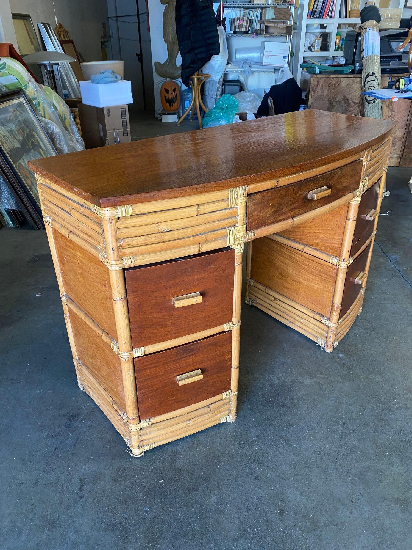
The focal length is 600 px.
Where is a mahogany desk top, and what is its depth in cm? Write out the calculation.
Location: (210, 156)
Endpoints: (37, 172), (391, 128)
Size in the image = sqrt((391 - 37)^2 + (172 - 128)^2) = 357 px
Real size ≈ 132.9 cm
Depth = focal length * real size / size in the image = 600 * 132.9 / 357 = 223.4 cm
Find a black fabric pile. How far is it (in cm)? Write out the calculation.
Location: (281, 98)
Endpoints: (256, 113), (300, 88)
Size in the image = sqrt((300 - 256)^2 + (113 - 88)^2) = 51 px
Real size ≈ 41.5 cm
Depth = focal length * real size / size in the image = 600 * 41.5 / 51 = 488.2 cm
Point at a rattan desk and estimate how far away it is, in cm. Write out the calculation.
Location: (191, 255)
Endpoints: (73, 354), (392, 123)
Size in the image = sqrt((392 - 73)^2 + (354 - 123)^2) = 394 px
Real size ≈ 144.5 cm
Depth = focal length * real size / size in the image = 600 * 144.5 / 394 = 220.1 cm
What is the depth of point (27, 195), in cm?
344.5
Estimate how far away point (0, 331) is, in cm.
269.2
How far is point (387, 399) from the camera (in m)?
2.417
